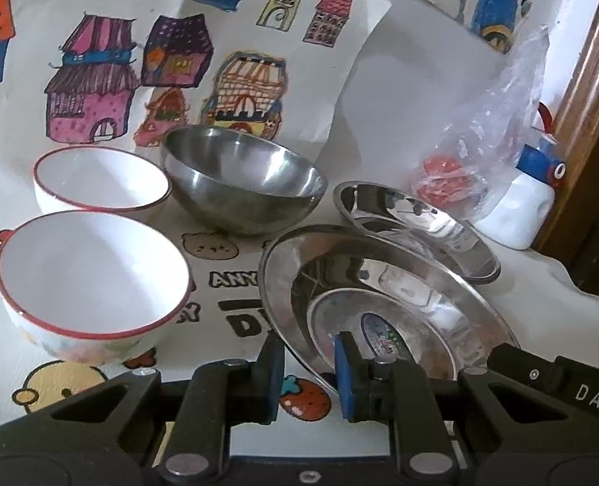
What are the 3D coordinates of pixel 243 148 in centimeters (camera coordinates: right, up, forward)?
(-4.6, 7.7, 33.3)

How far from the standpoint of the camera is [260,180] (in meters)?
0.332

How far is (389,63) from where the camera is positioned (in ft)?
1.396

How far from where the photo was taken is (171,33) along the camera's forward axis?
0.303 m

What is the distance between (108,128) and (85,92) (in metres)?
0.040

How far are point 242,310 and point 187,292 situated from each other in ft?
0.217

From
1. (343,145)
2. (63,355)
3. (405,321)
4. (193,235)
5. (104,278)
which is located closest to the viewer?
(63,355)

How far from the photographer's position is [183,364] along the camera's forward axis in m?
0.183

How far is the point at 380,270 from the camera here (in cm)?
25.2

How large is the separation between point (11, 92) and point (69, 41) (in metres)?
0.063

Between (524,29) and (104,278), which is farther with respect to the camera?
(524,29)

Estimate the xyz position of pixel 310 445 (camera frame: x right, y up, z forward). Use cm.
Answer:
(0.4, -8.8, 16.7)

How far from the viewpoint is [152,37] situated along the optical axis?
11.72 inches

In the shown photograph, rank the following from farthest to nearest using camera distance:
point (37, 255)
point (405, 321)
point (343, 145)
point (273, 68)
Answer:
point (343, 145)
point (273, 68)
point (405, 321)
point (37, 255)

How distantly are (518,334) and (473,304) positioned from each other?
0.123 metres

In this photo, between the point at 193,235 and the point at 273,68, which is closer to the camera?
the point at 193,235

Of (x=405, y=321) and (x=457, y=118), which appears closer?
(x=405, y=321)

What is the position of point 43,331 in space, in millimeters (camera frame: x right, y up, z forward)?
(-91, -31, 125)

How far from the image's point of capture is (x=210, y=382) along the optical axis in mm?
90

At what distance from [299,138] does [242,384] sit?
0.349 metres

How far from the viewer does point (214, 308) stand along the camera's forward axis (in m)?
0.226

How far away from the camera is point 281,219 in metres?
0.275

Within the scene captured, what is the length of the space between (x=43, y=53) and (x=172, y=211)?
0.567ft
